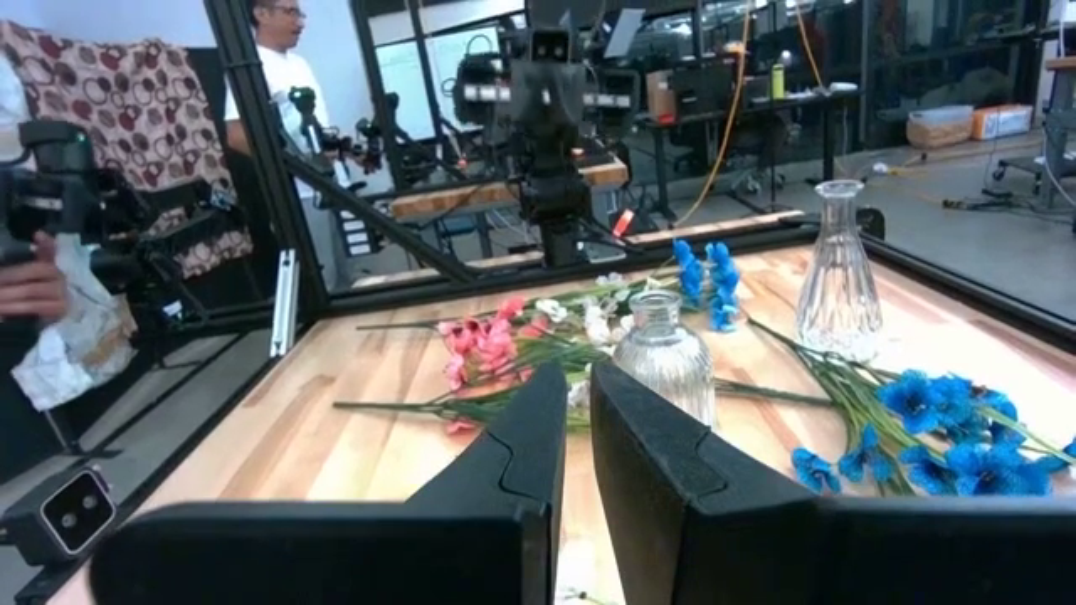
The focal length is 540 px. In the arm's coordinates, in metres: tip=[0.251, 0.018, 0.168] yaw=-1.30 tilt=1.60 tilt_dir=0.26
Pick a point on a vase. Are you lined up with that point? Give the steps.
Vase: pixel (838, 310)
Going straight down, the gripper lands: below the image
Gap right in the image ≈ 0.198 m
Gap up in the image ≈ 0.273 m
Image right, in the arm's axes = (cos(yaw), sin(yaw)) = (cos(-1.30), sin(-1.30)) = (0.267, -0.964)
Image up, in the arm's axes = (-sin(yaw), cos(yaw)) = (0.964, 0.267)
Move = gap right × image right + gap up × image up = 0.198 × (0.267, -0.964) + 0.273 × (0.964, 0.267) = (0.316, -0.118) m
Goal = tip + move = (0.251, 0.018) + (0.316, -0.118) = (0.567, -0.100) m
Length of the move = √(0.316² + (-0.118)²) = 0.337 m
Lined up (within 0.02 m)? 0.337 ≥ 0.02, so no
